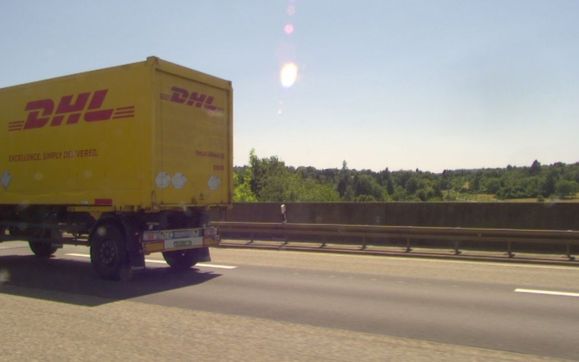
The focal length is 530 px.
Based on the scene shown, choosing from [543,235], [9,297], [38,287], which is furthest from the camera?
[543,235]

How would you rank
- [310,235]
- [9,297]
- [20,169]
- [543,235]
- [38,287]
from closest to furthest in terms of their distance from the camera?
[9,297] → [38,287] → [20,169] → [543,235] → [310,235]

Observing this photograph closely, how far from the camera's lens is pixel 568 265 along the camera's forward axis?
12.5 metres

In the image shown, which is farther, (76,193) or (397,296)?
(76,193)

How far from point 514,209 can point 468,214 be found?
1.20 meters

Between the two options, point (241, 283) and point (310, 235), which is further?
point (310, 235)

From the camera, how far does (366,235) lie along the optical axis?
15478 millimetres

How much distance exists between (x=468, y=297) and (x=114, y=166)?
6.74 meters

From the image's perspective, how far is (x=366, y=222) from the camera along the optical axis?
55.0 feet

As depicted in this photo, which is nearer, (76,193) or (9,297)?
(9,297)

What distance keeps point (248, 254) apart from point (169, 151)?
5.96m

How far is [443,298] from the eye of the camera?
840cm

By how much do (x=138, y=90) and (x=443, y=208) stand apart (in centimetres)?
966

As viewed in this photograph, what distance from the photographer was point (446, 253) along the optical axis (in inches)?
570

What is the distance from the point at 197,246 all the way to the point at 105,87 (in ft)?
11.6

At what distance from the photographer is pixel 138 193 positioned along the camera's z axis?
968 cm

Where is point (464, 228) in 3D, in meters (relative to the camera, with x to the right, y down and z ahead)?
(4.99, 1.32, 15.30)

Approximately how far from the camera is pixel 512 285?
9.93m

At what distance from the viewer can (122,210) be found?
32.6ft

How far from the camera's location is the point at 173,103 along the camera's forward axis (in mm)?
9876

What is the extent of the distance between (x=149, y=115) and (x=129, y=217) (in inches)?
77.1

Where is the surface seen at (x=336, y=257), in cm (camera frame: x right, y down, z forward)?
(127, 202, 1457)

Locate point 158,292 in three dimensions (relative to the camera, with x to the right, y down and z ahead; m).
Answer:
(-2.20, 1.80, 8.71)
